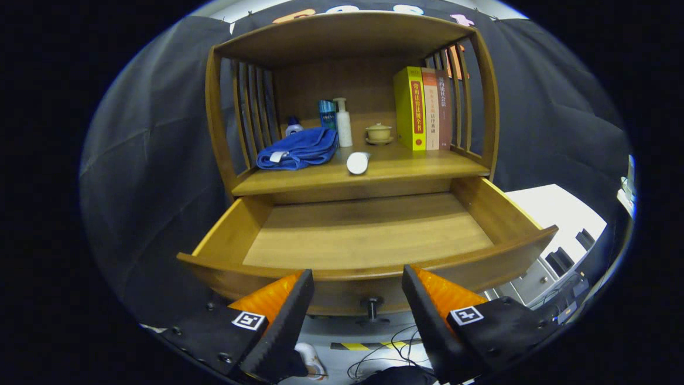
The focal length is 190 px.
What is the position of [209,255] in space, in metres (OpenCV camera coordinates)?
(-0.204, 0.106, 0.224)

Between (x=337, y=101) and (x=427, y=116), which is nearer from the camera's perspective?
(x=427, y=116)

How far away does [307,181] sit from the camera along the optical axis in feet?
1.107

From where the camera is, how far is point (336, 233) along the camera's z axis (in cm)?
36.6

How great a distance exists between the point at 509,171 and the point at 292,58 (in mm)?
1352

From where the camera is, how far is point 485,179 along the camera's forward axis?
0.953ft

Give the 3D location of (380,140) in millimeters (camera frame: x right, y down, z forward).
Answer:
(115, -178, 547)

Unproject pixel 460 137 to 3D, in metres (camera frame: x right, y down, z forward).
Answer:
(0.298, -0.164, 0.404)

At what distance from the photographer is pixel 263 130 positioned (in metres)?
0.497

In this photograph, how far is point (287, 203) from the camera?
49.6cm

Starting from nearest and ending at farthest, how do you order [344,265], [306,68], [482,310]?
[482,310], [344,265], [306,68]

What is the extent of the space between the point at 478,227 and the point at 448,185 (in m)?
0.165

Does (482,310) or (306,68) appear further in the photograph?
(306,68)

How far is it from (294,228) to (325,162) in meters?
0.180

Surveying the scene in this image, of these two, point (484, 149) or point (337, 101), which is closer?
point (484, 149)

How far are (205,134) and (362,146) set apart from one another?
723 mm

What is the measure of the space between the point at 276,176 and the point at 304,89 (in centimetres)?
39.4

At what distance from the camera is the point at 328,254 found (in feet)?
1.031

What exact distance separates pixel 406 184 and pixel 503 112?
0.959m

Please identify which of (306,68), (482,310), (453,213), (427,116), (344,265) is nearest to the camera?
(482,310)

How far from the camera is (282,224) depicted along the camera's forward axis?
1.368 ft

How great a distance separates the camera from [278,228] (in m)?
0.403

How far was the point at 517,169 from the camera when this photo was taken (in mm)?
866
